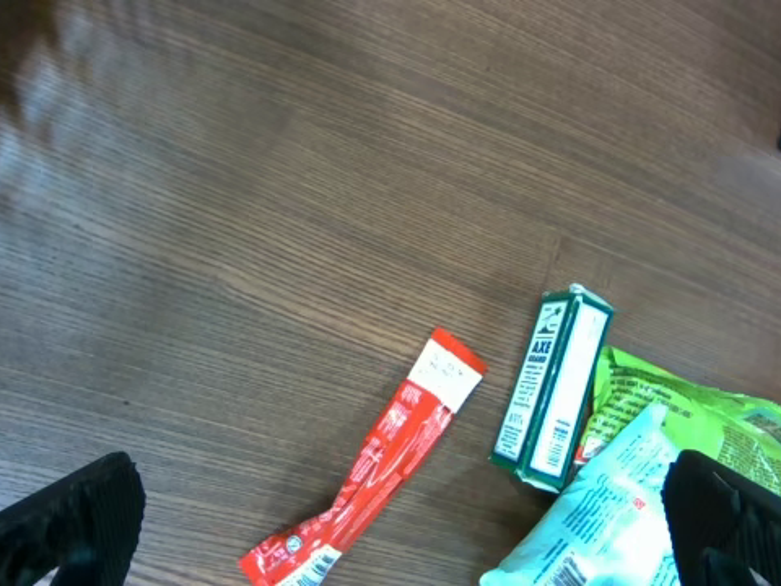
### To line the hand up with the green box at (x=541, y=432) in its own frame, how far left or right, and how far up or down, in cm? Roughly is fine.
6 to the right / 10 down

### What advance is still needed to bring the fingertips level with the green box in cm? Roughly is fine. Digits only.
12

